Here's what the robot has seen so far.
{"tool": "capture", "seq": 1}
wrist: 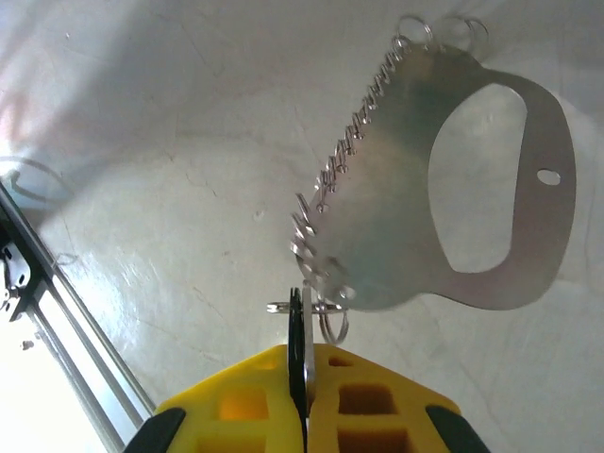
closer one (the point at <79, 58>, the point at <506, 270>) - The point at <506, 270>
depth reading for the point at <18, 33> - 378 millimeters
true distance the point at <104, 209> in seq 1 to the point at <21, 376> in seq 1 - 194 millimeters
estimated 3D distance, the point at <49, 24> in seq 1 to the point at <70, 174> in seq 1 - 154 millimeters
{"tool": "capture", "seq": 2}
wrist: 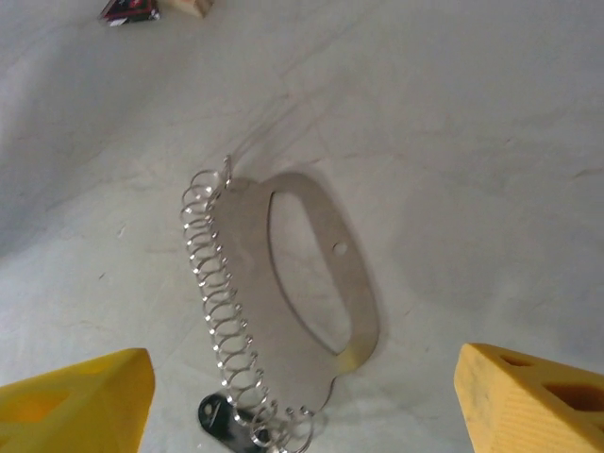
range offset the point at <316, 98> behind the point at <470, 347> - 154 millimeters
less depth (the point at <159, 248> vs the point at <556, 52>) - The point at <556, 52>
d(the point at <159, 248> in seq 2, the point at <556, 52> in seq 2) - 266 millimeters
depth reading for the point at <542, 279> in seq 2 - 172 millimeters
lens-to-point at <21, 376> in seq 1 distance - 351 millimeters
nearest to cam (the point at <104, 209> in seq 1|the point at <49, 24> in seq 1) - The point at <104, 209> in seq 1
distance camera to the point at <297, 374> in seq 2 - 205 millimeters
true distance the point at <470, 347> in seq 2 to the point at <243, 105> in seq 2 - 225 millimeters
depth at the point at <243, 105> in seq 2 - 263 millimeters
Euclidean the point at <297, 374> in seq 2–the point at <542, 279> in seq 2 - 132 millimeters
